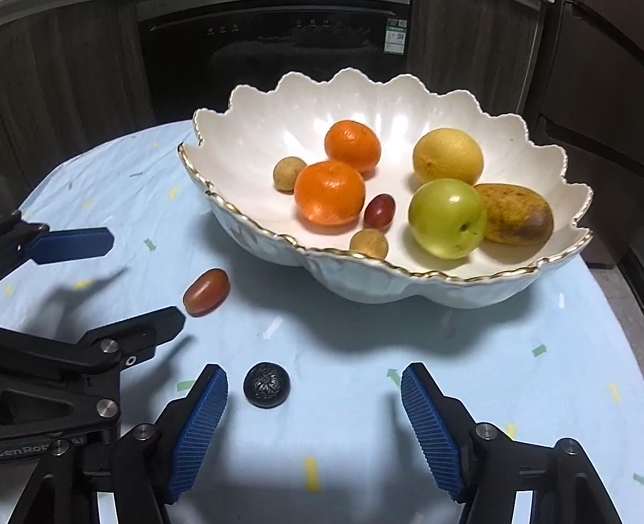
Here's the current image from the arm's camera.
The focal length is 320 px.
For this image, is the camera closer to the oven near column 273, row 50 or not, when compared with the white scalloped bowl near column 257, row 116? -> no
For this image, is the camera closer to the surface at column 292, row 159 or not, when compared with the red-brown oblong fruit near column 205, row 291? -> no
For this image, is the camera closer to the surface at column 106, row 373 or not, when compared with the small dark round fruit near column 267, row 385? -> yes
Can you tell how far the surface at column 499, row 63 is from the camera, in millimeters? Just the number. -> 553
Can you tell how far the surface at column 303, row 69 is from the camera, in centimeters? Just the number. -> 60
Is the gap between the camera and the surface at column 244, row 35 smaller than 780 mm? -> yes
